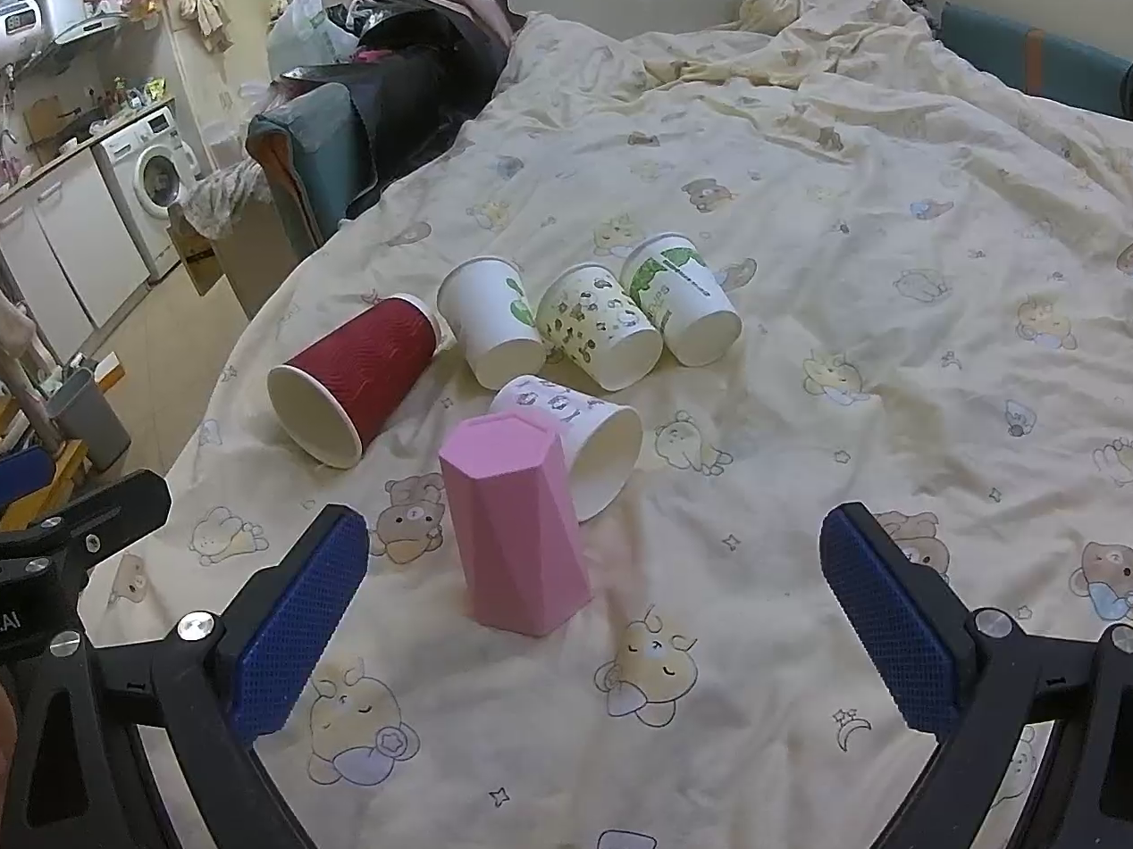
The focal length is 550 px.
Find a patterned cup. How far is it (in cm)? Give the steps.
Location: (588, 317)
Endpoints: (553, 283), (652, 368)
Apparent span = √((652 - 553)² + (368 - 283)²) = 130 px
Actual span ≈ 9.1 cm
Depth = focal length · actual span / apparent span = 550 · 9.1 / 130 = 38.5 cm
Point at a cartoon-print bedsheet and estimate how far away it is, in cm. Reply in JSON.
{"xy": [1010, 312], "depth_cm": 35.8}
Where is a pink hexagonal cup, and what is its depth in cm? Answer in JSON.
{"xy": [504, 466], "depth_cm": 21.6}
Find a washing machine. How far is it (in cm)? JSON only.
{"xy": [151, 168], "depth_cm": 201.9}
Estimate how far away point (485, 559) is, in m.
0.226
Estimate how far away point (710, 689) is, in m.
0.201
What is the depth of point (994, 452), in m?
0.275
